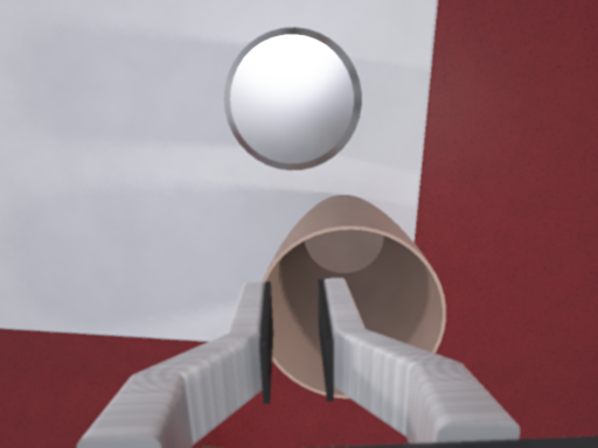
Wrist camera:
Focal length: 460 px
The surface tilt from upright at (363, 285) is 8 degrees.
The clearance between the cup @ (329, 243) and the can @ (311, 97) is 2.7 centimetres.
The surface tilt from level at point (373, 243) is 0 degrees.
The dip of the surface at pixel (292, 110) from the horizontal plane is 0 degrees.
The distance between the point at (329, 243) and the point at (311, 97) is 16.1 centimetres.
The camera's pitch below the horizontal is 74 degrees.
